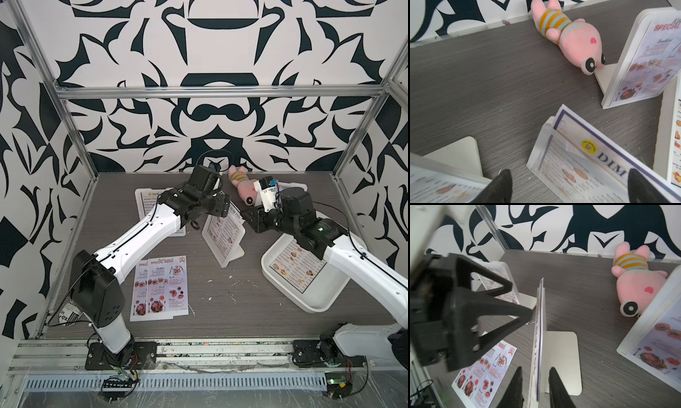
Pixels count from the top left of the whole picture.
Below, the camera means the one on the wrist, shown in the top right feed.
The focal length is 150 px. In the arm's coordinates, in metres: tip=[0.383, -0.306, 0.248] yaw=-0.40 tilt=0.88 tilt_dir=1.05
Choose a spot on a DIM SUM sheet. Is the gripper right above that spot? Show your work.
DIM SUM sheet: at (589, 148)
Going straight down, the gripper lands at: (556, 170)
Offset right in the image ≈ 0.021 m
Offset up in the image ≈ 0.017 m
Image right, in the arm's axes = (cos(yaw), sin(yaw)) = (cos(-0.40), sin(-0.40)) = (0.921, -0.389)
Image up, in the arm's axes = (-sin(yaw), cos(yaw)) = (0.389, 0.921)
Move = offset right · image right + offset up · image up = 0.021 · (0.921, -0.389) + 0.017 · (0.389, 0.921) = (0.026, 0.007) m
Target = tip + move = (0.383, -0.306) + (0.026, 0.007) = (0.409, -0.299) m
Length of the move = √(0.026² + 0.007²) = 0.027 m
Lined up (within 0.02 m)? 0.027 ≥ 0.02, so no
